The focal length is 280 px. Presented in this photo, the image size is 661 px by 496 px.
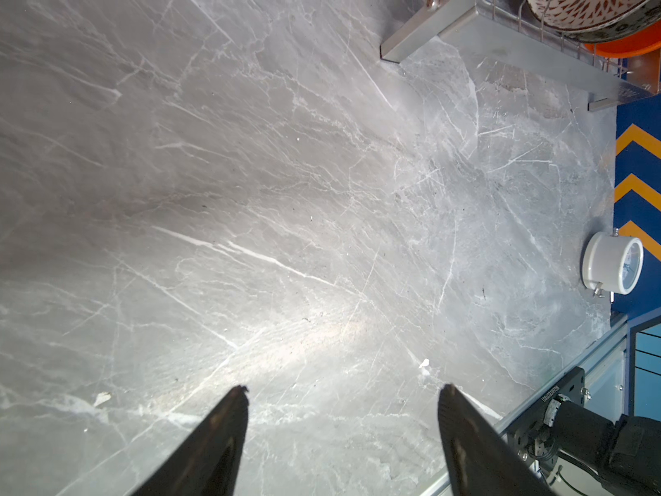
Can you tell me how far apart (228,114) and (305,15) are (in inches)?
3.44

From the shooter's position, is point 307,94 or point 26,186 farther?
point 307,94

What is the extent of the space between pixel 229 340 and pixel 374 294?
116 millimetres

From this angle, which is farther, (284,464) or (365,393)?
(365,393)

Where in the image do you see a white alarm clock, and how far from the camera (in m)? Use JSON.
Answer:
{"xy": [614, 262], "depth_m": 0.378}

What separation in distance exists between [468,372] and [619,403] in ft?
1.736

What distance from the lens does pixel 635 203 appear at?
48.9cm

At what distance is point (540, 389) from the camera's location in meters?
0.387

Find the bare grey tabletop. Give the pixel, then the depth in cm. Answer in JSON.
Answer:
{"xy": [258, 214], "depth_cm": 18.7}

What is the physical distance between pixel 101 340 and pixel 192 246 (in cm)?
6.4

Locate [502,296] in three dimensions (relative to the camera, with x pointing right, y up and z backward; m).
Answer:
(0.208, -0.054, -0.324)

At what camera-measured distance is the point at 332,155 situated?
208mm

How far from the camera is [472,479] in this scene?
7.5cm

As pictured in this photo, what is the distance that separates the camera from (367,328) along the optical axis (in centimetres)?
23.6

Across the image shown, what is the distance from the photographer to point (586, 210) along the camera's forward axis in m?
0.409

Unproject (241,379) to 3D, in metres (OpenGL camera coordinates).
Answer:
(-0.059, -0.082, -0.192)

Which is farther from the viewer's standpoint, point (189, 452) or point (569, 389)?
point (569, 389)

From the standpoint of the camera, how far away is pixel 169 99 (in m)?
0.160

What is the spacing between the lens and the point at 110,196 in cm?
15.2
